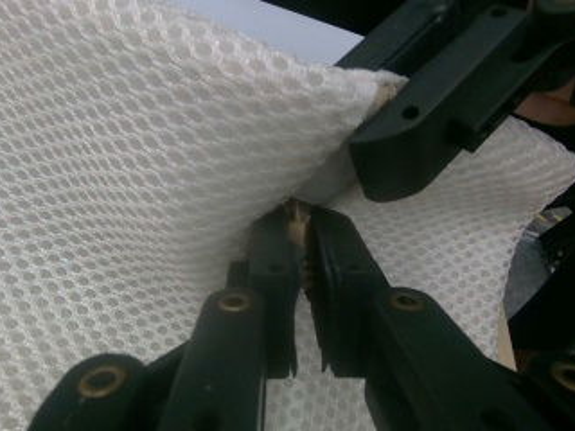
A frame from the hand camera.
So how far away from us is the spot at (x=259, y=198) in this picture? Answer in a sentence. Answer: The depth is 9.8 cm.
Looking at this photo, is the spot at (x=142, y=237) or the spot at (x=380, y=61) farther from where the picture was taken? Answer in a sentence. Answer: It would be the spot at (x=142, y=237).
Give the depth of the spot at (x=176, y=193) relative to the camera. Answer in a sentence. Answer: The camera is 11.0 cm from the spot at (x=176, y=193).
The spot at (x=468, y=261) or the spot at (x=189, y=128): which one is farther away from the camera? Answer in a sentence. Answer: The spot at (x=468, y=261) is farther.
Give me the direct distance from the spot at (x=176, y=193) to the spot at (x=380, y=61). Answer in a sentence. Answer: My estimate is 6.4 cm.
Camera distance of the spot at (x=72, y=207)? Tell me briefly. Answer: Estimated at 11.9 cm.
